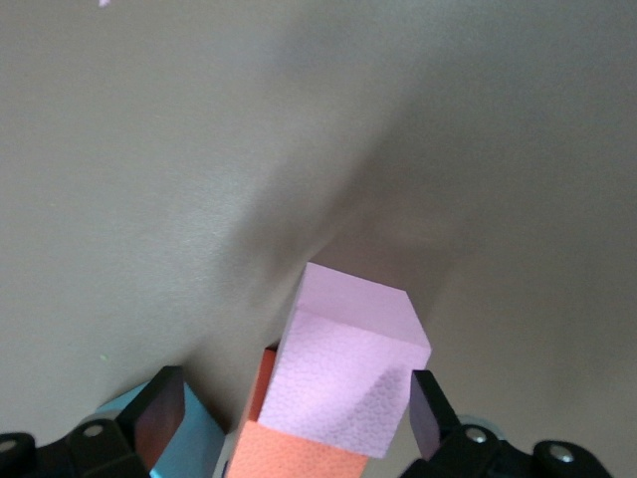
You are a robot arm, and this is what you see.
Is it the orange block @ <266, 452> or the light blue block @ <191, 455> that is farther from the gripper's fingertips?
the light blue block
Is moving left what the purple block @ <354, 341> must do to come in line with the stationary gripper?
yes
To land on the orange block @ <266, 452>, should the purple block @ <354, 341> move up or down on screen?
down
